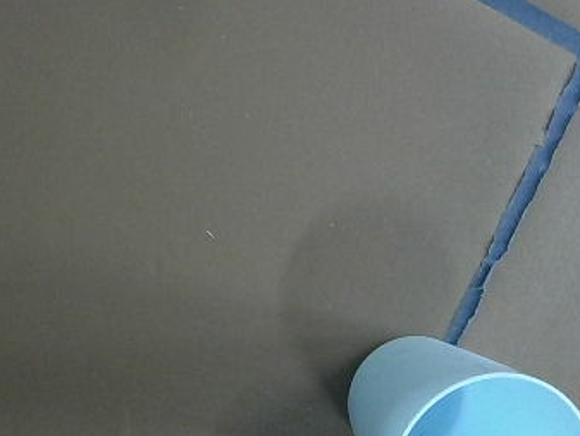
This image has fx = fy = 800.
1. i need the depth for the point at (123, 264)
327mm
2. Please verify whether the lens is less than 200mm from the point at (150, 137). (yes/no)
no
3. Please verify whether the lens is less than 730mm from the point at (443, 328). (yes/no)
yes
4. Depth of the point at (169, 371) from the viewer?
337mm
5. Camera-to-point at (484, 76) range?
349mm
